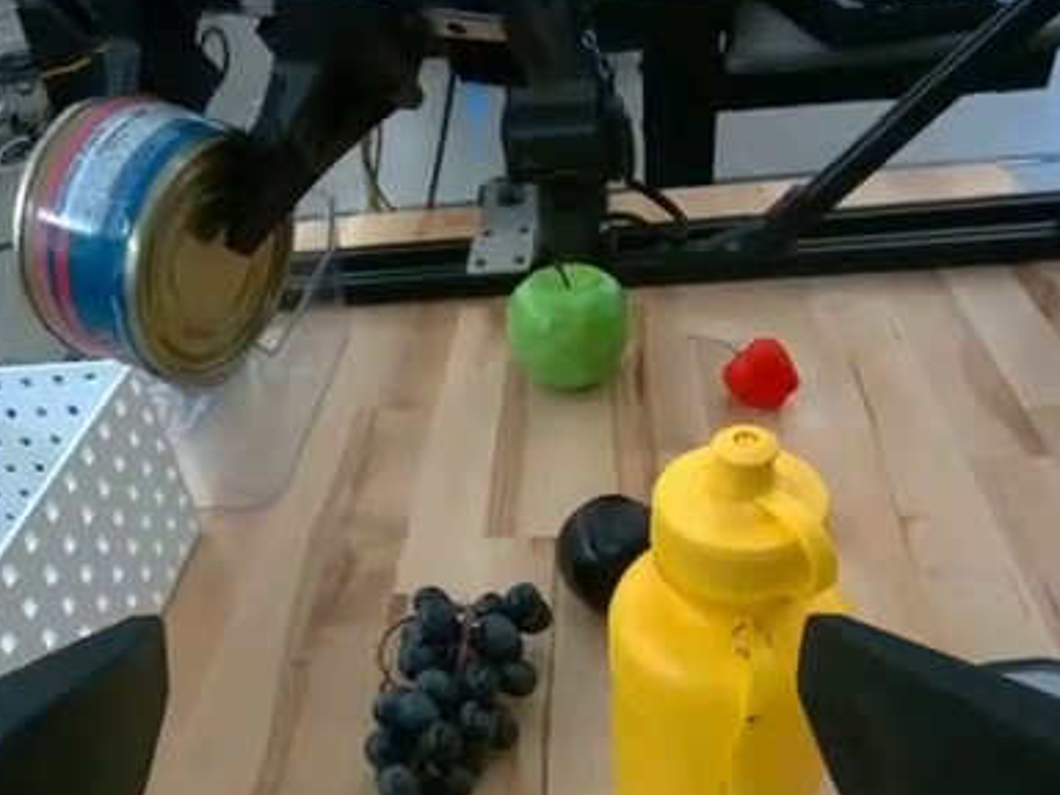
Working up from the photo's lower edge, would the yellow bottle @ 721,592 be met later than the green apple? no
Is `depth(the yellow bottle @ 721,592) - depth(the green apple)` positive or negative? negative
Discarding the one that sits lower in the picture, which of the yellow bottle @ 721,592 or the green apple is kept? the green apple
